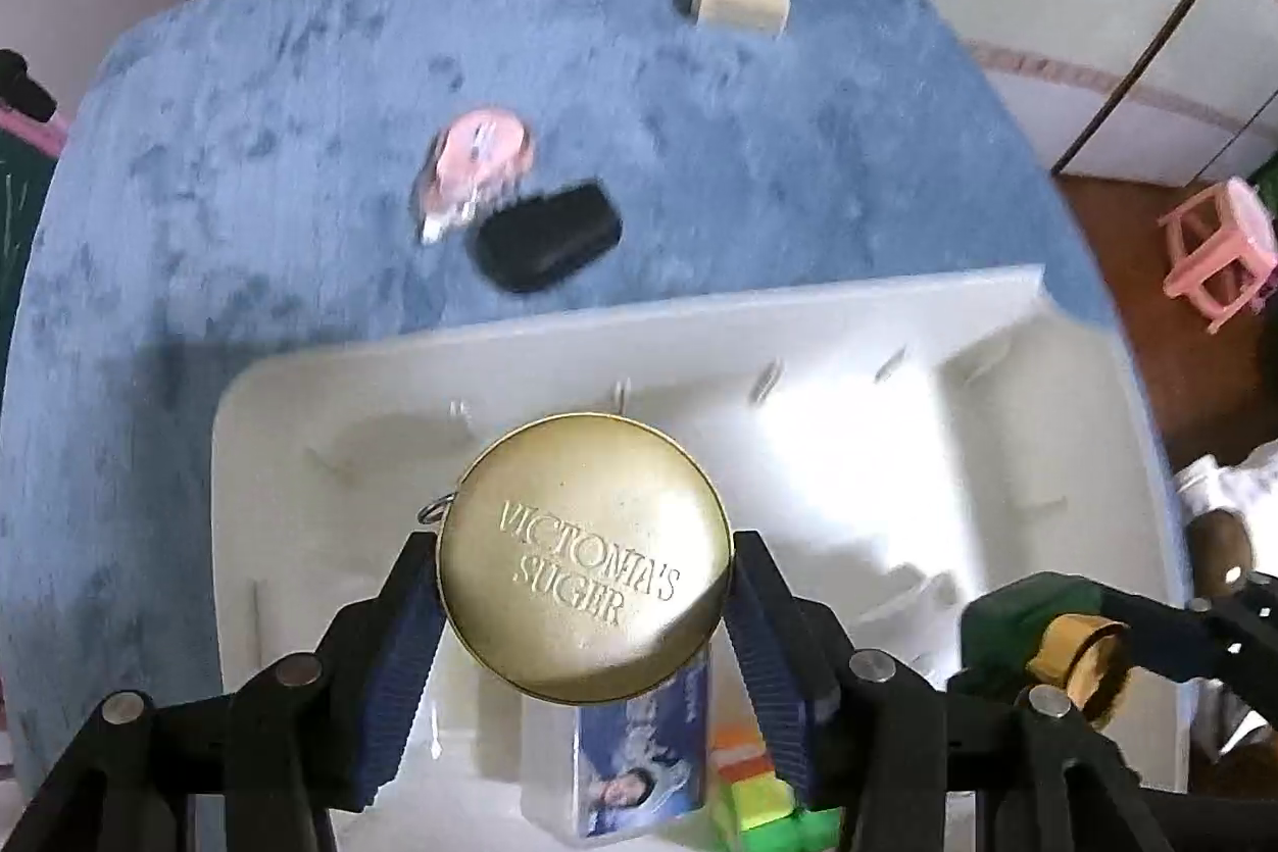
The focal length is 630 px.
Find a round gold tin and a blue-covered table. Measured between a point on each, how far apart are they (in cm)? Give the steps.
Round gold tin: pixel (586, 556), depth ≈ 10.1 cm
Blue-covered table: pixel (222, 112), depth ≈ 31.2 cm
Offset in the image plane ≈ 29.4 cm
Depth offset = 31.2 - 10.1 = 21.1 cm
Straight-line distance = √(offset in the image plane² + depth offset²) = √(29.4² + 21.1²) = 36.2 cm
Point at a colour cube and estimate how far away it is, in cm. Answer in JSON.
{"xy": [768, 828], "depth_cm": 14.8}
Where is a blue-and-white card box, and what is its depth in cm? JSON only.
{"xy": [645, 766], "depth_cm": 16.3}
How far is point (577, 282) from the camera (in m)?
0.269
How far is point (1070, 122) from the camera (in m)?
0.946
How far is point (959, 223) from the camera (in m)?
0.284
